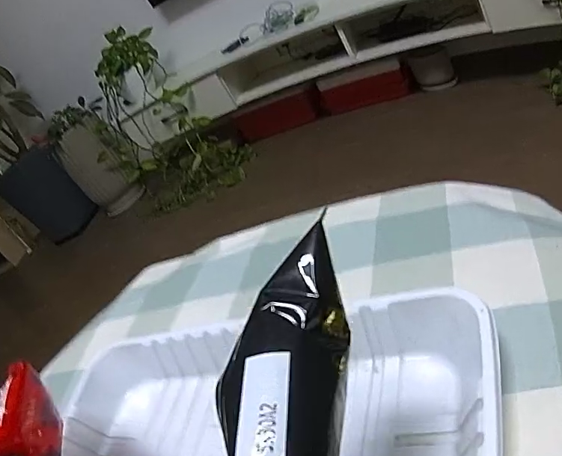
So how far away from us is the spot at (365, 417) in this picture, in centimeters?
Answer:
About 19.4 cm.
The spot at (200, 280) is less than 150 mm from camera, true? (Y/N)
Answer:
N.
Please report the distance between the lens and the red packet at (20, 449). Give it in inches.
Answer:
About 7.3 in.
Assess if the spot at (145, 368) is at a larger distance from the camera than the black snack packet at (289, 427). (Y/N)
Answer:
Y.
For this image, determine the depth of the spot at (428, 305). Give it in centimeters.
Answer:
About 20.0 cm.
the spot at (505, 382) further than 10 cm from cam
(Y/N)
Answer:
Y.
